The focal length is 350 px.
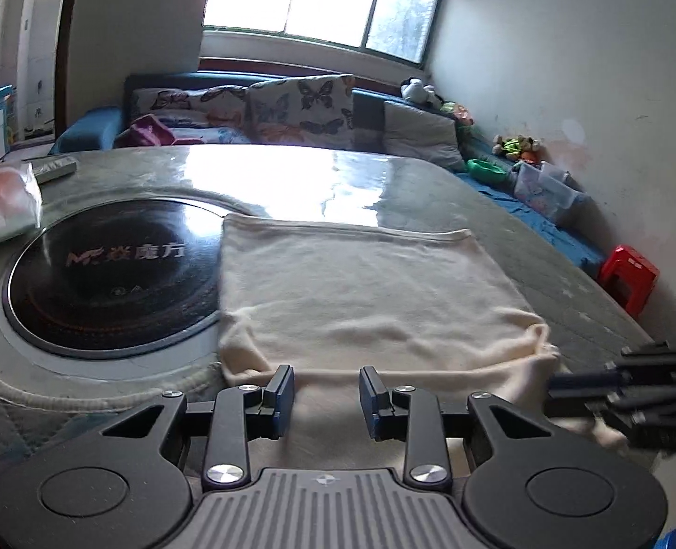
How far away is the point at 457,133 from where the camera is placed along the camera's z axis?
2370mm

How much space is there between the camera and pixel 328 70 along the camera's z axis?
2.429 meters

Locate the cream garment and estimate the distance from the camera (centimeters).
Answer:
[362,288], 28.3 centimeters

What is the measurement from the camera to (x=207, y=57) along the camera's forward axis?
1817mm

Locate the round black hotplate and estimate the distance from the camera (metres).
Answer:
[114,278], 0.240 metres

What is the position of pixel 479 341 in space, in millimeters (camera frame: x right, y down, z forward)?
(112, 52, 259)

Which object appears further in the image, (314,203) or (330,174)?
(330,174)

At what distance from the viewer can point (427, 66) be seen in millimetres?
2863

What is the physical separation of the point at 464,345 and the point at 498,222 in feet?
1.183

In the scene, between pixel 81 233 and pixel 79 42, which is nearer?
pixel 81 233

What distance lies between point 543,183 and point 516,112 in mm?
739

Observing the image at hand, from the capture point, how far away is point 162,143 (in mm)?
1272

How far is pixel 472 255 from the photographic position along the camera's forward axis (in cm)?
37.5

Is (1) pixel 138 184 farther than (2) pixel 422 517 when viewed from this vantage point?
Yes

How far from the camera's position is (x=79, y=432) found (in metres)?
0.132

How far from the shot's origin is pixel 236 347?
0.192 meters

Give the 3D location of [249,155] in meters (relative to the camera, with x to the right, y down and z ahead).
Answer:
(-0.143, -0.196, 0.535)

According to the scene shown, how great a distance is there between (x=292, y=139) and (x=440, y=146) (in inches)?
41.05

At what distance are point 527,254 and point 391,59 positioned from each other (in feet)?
9.713
